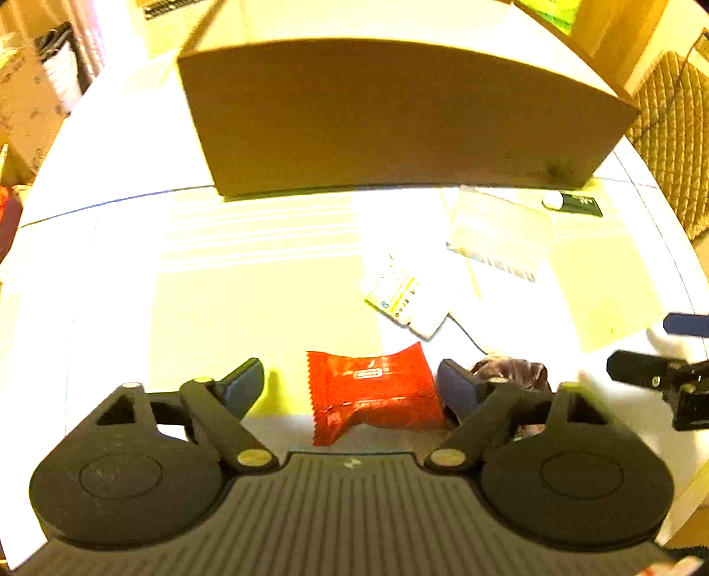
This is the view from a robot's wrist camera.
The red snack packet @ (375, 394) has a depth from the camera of 6.2 inches.
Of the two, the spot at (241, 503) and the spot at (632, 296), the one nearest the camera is the spot at (241, 503).
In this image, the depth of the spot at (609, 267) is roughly 9.1 inches.
